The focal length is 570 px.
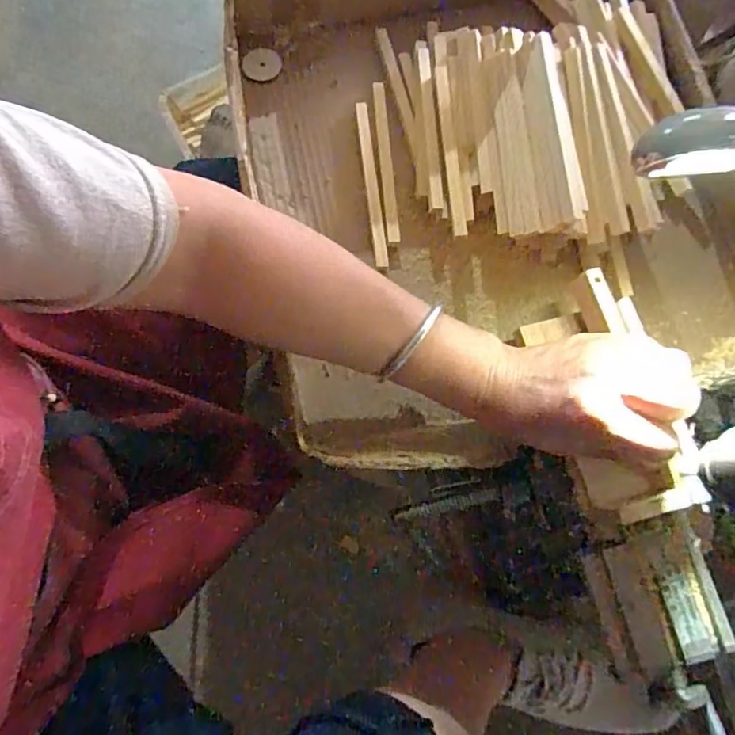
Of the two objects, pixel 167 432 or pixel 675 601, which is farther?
pixel 167 432

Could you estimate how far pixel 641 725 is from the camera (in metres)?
0.611

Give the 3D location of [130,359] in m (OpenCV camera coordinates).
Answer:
(-0.220, -0.009, 0.514)

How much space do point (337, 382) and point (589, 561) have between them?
9.51 inches

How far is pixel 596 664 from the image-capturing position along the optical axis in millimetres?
624

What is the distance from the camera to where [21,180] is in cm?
22.9

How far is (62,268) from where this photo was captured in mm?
259

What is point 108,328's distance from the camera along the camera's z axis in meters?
0.502

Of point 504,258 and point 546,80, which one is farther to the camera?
point 504,258

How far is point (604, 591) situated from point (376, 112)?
44.7 centimetres

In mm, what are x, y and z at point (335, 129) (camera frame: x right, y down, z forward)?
(-30, -222, 504)

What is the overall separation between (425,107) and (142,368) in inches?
13.97

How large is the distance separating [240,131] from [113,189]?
21.2cm

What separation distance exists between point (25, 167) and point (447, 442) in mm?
342

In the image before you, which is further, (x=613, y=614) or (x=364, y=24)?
(x=364, y=24)

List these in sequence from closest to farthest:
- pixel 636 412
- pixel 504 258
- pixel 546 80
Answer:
pixel 636 412 < pixel 546 80 < pixel 504 258

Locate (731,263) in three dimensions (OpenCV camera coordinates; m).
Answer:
(0.313, -0.093, 0.503)

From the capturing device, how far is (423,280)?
483mm

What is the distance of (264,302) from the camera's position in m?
0.342

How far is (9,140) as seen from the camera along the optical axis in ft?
0.738

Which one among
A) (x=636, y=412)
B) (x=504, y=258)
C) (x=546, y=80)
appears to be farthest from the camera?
(x=504, y=258)

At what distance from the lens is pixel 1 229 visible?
0.228m

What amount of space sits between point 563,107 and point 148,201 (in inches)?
13.09
